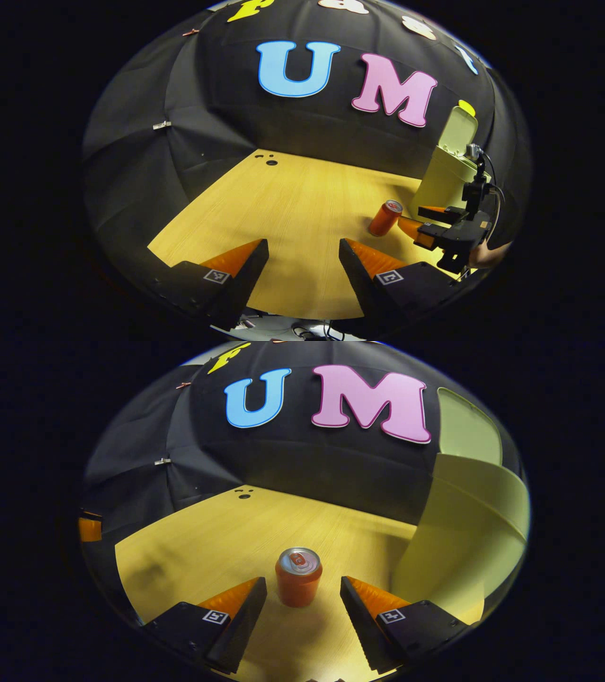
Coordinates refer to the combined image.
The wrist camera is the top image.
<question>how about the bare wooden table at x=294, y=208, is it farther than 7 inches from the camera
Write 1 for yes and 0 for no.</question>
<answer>1</answer>
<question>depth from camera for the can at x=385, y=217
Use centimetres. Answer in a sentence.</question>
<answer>From the viewpoint of this photo, the can at x=385, y=217 is 33.6 centimetres away.</answer>
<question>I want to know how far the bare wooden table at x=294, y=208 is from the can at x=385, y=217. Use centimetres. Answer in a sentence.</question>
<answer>The distance of the bare wooden table at x=294, y=208 from the can at x=385, y=217 is about 26.7 centimetres.</answer>
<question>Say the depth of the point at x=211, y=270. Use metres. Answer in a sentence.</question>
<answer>The point at x=211, y=270 sits 0.068 metres from the camera.</answer>
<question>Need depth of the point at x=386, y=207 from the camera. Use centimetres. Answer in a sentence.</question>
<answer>From the viewpoint of this photo, the point at x=386, y=207 is 33.8 centimetres away.</answer>
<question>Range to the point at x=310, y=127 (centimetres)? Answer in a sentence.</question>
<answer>The camera sees the point at x=310, y=127 at a depth of 63.1 centimetres.</answer>
